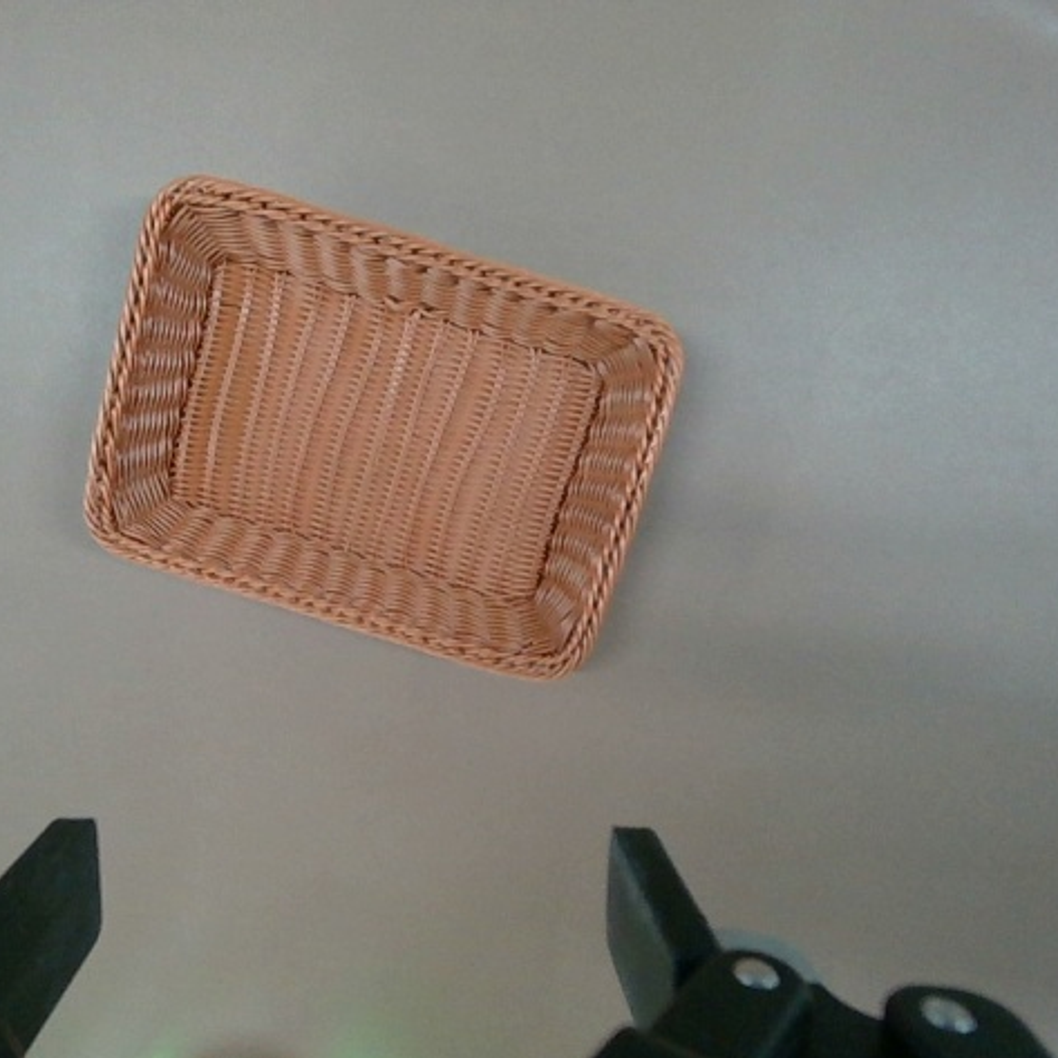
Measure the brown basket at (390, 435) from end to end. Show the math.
Physical size ≈ 34.4 cm
Edge pixels: (117, 350), (638, 510)
Size in the image = √((638 - 117)² + (510 - 350)²) = 545 px
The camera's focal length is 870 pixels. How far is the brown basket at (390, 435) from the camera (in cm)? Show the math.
Depth = focal length × physical size / size in the image = 870 × 34.4 / 545 = 54.9 cm
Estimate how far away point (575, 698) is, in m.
0.641
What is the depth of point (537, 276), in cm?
53.2
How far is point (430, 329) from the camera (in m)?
0.594
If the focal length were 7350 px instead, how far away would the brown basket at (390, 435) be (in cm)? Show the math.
Depth = focal length × physical size / size in the image = 7350 × 34.4 / 545 = 463.9 cm
